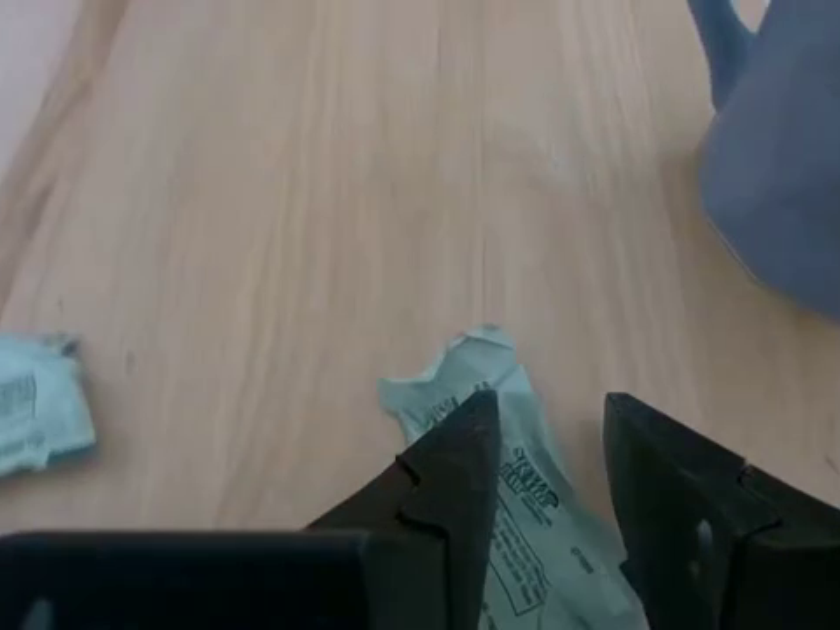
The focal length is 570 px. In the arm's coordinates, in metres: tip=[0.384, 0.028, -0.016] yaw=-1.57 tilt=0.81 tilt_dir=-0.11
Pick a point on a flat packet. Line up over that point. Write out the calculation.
Flat packet: pixel (541, 499)
Going straight down, the gripper lands at: (546, 415)
Error right in the picture: about -0.002 m
Error up in the picture: about -0.016 m
Picture right, in the arm's axes = (cos(yaw), sin(yaw)) = (cos(-1.57), sin(-1.57)) = (0.001, -1.000)
Picture up, in the arm's axes = (-sin(yaw), cos(yaw)) = (1.000, 0.001)
Move = error right * picture right + error up * picture up = -0.002 * (0.001, -1.000) + (-0.016) * (1.000, 0.001) = (-0.016, 0.002) m
Goal = tip + move = (0.384, 0.028) + (-0.016, 0.002) = (0.368, 0.030) m
Distance to move = sqrt((-0.016)^2 + 0.002^2) = 0.016 m
Lined up before the move (within 0.02 m)? 0.016 < 0.02, so yes
